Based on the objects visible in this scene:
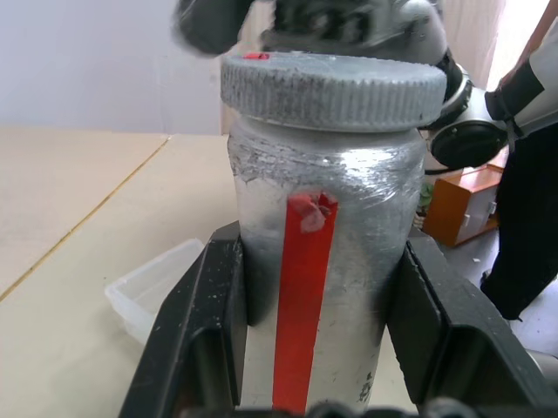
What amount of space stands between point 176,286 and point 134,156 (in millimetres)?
524

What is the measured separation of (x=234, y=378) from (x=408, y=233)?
0.05 metres

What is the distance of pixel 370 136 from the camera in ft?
0.20

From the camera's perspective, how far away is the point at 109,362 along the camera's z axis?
22.4 cm

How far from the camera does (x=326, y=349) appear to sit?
80 mm

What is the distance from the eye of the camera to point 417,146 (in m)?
0.07

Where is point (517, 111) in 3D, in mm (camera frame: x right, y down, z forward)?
(213, -89, 303)

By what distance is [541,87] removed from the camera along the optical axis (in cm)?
28.2

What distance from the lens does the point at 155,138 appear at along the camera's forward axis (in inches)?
24.16

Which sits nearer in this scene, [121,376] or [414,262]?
[414,262]

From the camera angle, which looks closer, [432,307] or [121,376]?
[432,307]

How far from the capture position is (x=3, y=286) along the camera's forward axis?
0.923 ft

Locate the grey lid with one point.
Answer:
(331, 86)

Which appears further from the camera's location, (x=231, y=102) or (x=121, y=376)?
(x=121, y=376)

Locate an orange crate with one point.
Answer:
[457, 205]

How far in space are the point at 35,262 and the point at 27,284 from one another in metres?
0.03

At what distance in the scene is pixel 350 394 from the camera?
0.09 meters

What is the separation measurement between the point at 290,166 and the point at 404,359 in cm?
5.1

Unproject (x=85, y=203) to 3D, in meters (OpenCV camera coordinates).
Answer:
(-0.231, -0.009, 0.407)
